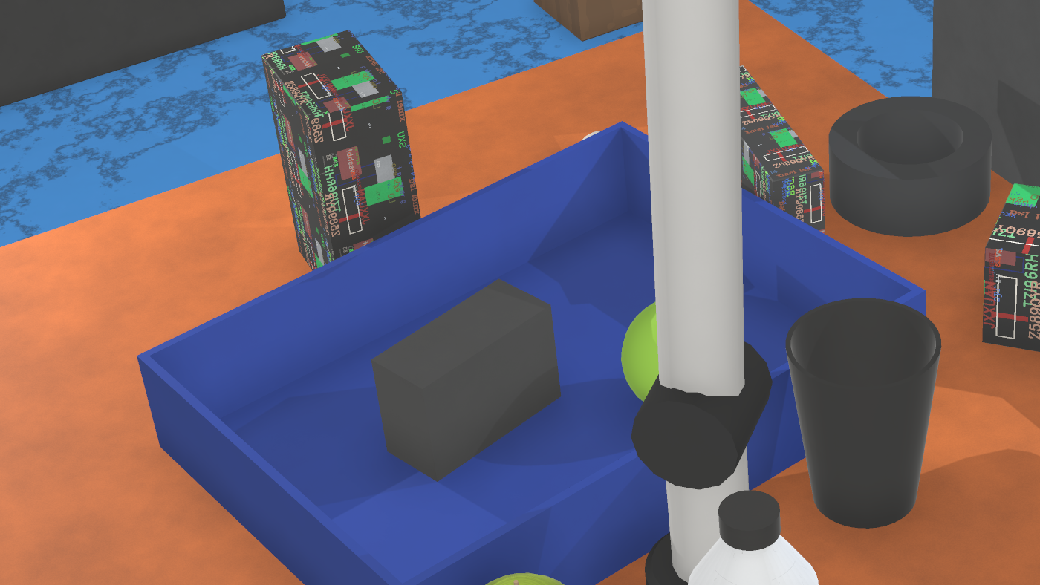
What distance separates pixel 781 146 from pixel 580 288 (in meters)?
0.17

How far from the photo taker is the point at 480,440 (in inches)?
52.80

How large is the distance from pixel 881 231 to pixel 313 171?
1.334ft

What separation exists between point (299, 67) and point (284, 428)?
0.25 m

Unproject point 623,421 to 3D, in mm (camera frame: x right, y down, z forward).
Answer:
(67, 83, 1357)

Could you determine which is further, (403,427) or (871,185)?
(871,185)

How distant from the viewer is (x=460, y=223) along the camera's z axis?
1461 millimetres

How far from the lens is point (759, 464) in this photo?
128.8 centimetres

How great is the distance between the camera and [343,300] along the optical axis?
142.5 cm

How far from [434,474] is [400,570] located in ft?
0.27

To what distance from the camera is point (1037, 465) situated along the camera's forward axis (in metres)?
1.28

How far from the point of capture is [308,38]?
11.919ft

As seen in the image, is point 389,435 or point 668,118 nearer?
point 668,118

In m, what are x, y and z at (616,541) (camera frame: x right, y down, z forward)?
(0.057, 0.146, 1.234)

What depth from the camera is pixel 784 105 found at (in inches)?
65.61

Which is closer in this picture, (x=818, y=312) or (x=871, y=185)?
(x=818, y=312)

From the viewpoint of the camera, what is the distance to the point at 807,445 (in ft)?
4.07

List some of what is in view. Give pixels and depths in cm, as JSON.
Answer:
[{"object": "cup", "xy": [864, 423], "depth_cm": 119.6}, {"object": "box", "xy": [340, 145], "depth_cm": 141.0}]
